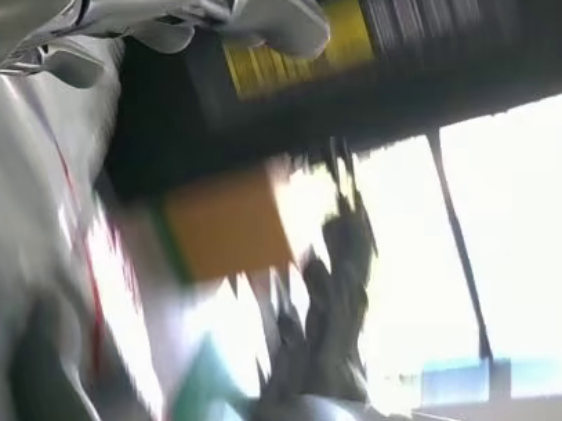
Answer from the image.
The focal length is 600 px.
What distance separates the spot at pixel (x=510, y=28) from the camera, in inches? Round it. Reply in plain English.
Looks like 14 inches.
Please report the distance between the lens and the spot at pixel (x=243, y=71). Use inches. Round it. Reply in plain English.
About 15 inches from the camera.
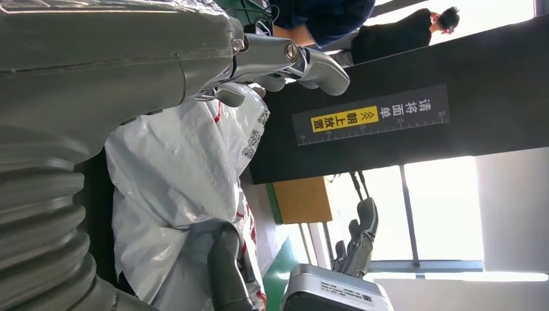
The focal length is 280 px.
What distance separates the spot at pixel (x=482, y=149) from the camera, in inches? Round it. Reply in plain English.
Looks like 13 inches.
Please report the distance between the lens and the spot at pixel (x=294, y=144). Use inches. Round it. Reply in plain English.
About 16 inches from the camera.
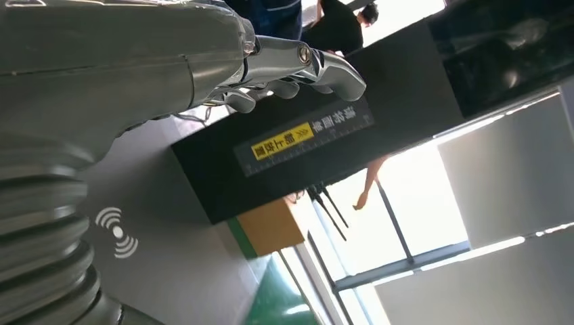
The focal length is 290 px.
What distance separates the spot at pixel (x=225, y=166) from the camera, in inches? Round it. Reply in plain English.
Looks like 16 inches.
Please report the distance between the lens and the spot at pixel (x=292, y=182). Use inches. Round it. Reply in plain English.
About 16 inches from the camera.
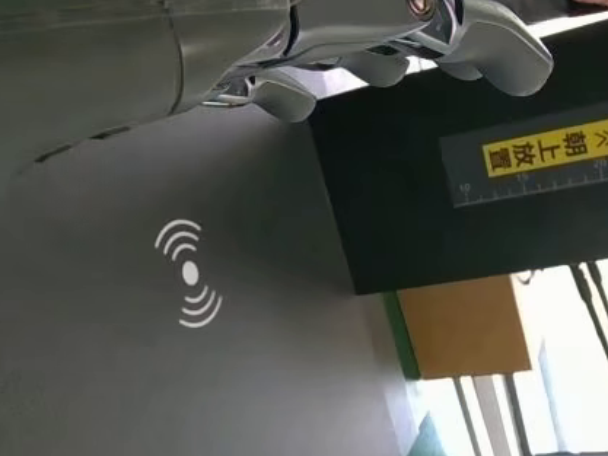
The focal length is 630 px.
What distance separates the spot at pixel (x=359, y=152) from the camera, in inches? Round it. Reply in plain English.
Looks like 16 inches.
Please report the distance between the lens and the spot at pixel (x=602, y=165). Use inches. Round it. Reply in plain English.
About 13 inches from the camera.
